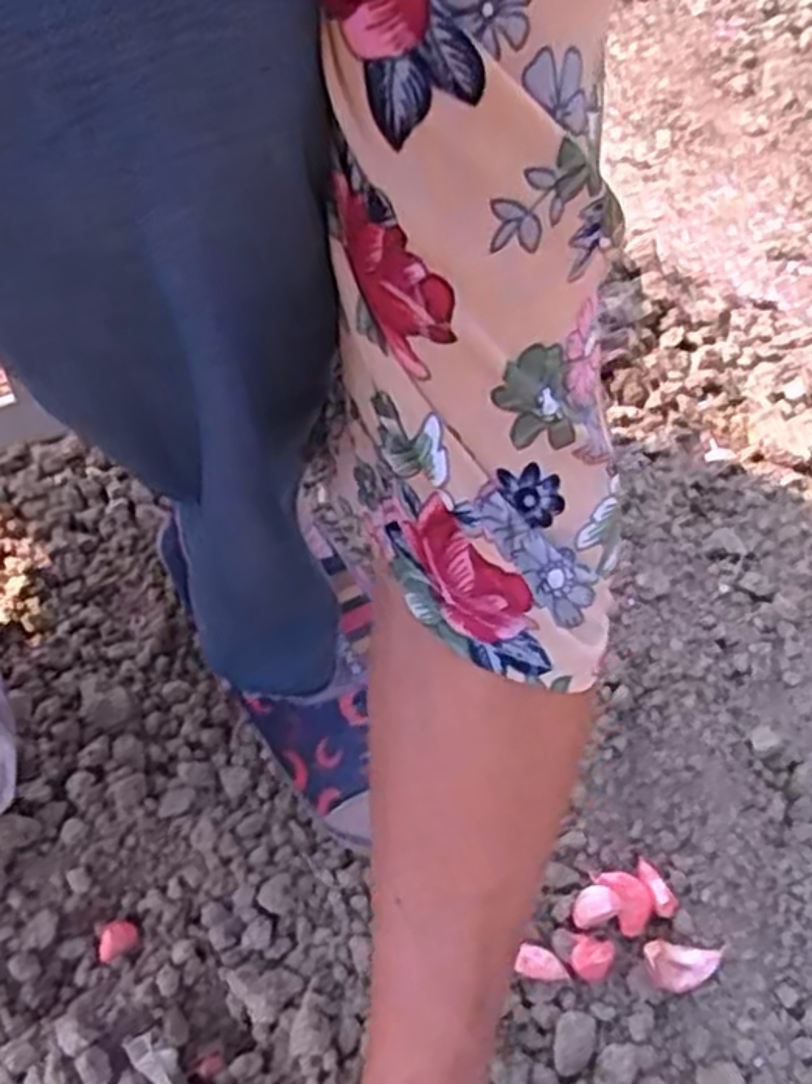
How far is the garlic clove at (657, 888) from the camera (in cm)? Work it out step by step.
Opposite edges: (642, 858), (672, 917)
Actual size ≈ 3.0 cm
Size in the image = √((672 − 642)² + (917 − 858)²) = 66 px
Focal length ≈ 1000 px
Distance = focal length × actual size / size in the image = 1000 × 3.0 / 66 = 45.5 cm
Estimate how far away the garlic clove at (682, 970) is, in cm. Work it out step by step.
Opposite edges: (642, 950), (720, 965)
Actual size ≈ 3.4 cm
Size in the image = √((720 − 642)² + (965 − 950)²) = 79 px
Distance = focal length × actual size / size in the image = 1000 × 3.4 / 79 = 43.0 cm
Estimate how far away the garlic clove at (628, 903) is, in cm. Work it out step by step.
Opposite edges: (606, 872), (638, 935)
Actual size ≈ 3.2 cm
Size in the image = √((638 − 606)² + (935 − 872)²) = 71 px
Distance = focal length × actual size / size in the image = 1000 × 3.2 / 71 = 45.1 cm
